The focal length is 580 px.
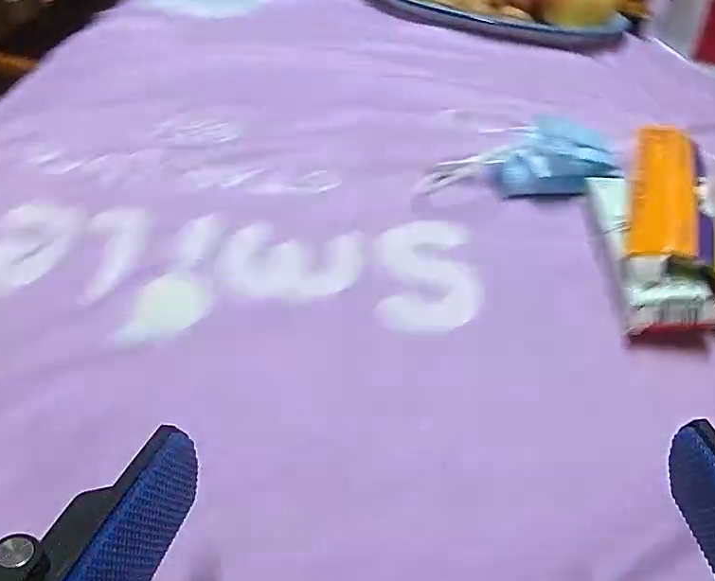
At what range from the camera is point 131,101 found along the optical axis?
14.50 inches

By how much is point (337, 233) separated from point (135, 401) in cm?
12.6

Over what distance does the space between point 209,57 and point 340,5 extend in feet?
0.636

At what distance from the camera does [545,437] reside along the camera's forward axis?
7.77 inches

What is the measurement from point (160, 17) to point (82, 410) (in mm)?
445

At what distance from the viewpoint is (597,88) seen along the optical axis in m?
0.440

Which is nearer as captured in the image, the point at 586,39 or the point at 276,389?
the point at 276,389

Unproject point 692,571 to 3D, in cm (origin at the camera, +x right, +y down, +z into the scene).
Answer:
(10.7, 9.6, 15.4)

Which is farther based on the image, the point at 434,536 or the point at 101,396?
the point at 101,396

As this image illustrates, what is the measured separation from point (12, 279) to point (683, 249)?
300 millimetres

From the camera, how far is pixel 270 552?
161 millimetres

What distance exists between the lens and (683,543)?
0.162 meters

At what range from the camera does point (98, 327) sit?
22.1cm

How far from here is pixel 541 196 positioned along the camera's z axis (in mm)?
312

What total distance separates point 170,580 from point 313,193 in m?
0.203

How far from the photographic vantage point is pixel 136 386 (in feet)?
0.665

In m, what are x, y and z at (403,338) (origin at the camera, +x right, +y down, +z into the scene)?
(0.018, 0.019, 0.231)

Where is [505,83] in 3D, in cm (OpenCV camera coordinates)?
(11.3, -16.2, 42.5)

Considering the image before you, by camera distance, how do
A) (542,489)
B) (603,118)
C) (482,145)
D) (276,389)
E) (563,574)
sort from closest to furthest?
(563,574)
(542,489)
(276,389)
(482,145)
(603,118)

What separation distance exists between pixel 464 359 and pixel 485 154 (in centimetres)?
16.4

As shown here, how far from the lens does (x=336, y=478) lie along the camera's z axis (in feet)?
0.601

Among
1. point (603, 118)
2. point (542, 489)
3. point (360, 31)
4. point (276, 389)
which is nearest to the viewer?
point (542, 489)

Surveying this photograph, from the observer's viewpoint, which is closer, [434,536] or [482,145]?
[434,536]
